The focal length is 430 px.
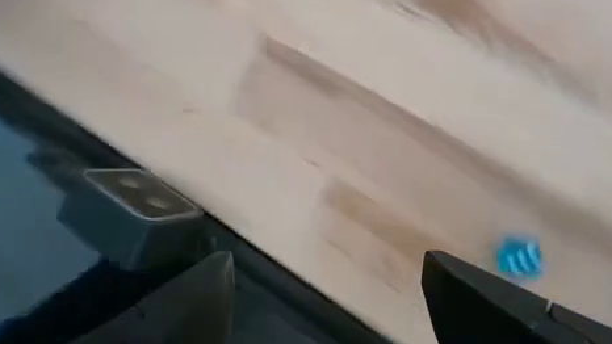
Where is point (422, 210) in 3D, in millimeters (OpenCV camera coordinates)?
(54, 18, 199)

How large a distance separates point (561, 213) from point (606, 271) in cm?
3.0

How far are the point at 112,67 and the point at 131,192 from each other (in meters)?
0.100

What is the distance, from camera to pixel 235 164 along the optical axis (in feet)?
0.738

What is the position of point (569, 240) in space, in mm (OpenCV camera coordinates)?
(114, 30, 183)

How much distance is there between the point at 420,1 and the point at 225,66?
104 mm

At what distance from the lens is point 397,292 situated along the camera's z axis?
20.0cm

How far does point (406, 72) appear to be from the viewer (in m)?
0.204

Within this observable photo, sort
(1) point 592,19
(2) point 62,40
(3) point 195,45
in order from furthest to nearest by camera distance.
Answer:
(2) point 62,40 > (3) point 195,45 > (1) point 592,19

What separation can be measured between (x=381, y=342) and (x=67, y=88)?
0.765 feet

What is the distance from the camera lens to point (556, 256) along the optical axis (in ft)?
0.603

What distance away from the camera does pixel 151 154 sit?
23.9 centimetres

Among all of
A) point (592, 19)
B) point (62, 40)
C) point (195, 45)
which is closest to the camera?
point (592, 19)

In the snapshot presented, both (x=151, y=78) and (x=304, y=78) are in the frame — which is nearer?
(x=304, y=78)

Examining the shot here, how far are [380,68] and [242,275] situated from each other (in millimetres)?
124

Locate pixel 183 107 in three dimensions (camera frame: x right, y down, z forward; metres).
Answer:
(-0.068, -0.036, 0.235)

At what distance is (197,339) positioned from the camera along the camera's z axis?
7.5 cm

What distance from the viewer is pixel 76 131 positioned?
0.252m

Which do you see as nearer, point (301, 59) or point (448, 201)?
point (448, 201)

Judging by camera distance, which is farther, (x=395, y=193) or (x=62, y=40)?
(x=62, y=40)

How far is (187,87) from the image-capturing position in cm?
23.5

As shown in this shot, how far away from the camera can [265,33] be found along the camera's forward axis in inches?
8.83
